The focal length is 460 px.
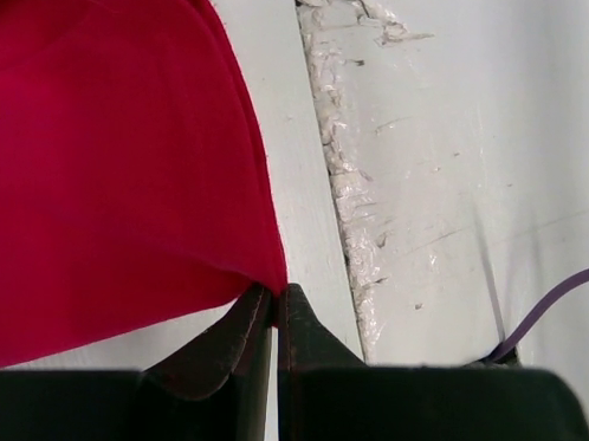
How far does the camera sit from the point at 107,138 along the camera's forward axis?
203mm

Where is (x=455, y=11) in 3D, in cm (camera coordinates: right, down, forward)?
(10.5, -13.6, 30.5)

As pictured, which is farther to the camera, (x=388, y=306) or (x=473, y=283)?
(x=473, y=283)

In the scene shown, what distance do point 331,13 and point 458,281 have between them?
19.1 centimetres

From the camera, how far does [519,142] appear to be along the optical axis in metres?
0.33

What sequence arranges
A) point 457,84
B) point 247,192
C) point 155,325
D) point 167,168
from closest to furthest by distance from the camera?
1. point 247,192
2. point 167,168
3. point 155,325
4. point 457,84

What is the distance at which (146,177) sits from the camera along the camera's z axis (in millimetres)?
201

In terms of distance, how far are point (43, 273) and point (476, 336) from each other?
0.28m

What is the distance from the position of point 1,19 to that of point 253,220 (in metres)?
0.14

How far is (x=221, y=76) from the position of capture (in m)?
0.19

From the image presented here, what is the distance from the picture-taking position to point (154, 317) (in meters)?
0.21

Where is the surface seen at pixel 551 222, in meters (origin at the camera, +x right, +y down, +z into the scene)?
(0.196, 0.002, 0.349)

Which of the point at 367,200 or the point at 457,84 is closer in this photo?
the point at 367,200

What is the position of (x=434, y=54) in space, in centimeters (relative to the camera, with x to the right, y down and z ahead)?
(9.0, -10.6, 29.9)

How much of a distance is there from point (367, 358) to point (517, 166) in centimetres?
29.5

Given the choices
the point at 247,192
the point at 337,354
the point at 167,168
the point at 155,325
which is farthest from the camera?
the point at 155,325

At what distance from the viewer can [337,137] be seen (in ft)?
0.90

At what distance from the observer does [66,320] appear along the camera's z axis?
0.677 ft

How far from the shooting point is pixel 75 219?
0.20 metres

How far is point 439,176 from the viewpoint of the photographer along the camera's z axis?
1.001 feet

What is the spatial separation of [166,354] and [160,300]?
0.147 feet

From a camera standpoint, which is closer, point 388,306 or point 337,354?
point 337,354

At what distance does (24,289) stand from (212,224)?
0.09 m
